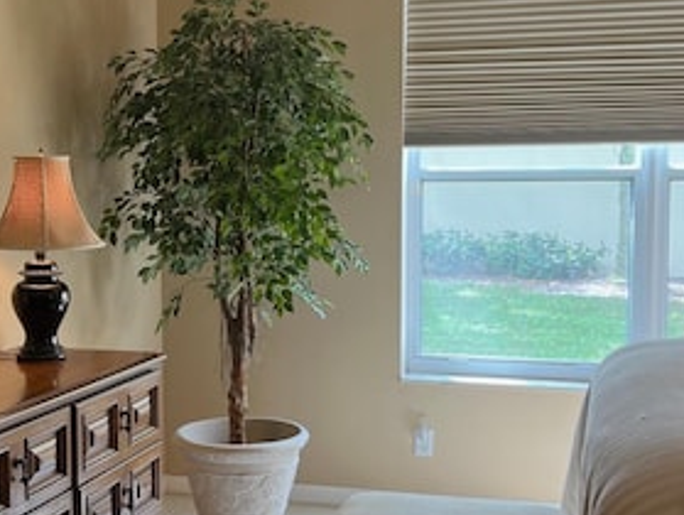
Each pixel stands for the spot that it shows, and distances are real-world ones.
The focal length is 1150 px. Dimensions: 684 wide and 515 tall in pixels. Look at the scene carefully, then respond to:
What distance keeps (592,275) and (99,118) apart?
1.86 meters

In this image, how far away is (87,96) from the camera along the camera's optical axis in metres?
3.88

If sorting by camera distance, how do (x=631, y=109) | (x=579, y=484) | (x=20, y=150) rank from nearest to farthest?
(x=579, y=484) → (x=20, y=150) → (x=631, y=109)

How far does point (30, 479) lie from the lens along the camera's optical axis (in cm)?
255

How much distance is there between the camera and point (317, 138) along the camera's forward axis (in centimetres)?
373

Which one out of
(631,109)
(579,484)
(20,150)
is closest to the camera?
(579,484)

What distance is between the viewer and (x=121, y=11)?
13.6 feet

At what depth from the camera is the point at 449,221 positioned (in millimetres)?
4350

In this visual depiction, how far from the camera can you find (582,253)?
4.23 meters

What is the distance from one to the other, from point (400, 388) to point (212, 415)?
76 cm

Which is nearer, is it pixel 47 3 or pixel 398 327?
pixel 47 3

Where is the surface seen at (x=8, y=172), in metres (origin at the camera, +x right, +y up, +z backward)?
(-0.99, 0.25, -3.38)

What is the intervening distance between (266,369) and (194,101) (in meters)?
1.26

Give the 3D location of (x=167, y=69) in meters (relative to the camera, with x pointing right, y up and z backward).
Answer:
(-0.57, 0.61, -3.71)

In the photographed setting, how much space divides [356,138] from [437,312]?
2.57 ft

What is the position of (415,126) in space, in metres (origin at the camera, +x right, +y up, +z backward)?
(0.27, 0.48, -4.26)

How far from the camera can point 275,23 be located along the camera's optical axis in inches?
155

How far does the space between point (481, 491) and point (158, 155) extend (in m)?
1.73

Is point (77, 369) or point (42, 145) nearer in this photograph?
point (77, 369)

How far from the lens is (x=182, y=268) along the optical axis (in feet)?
12.3

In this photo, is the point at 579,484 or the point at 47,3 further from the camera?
the point at 47,3

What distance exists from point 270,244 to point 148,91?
2.14 feet

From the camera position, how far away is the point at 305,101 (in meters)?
3.72
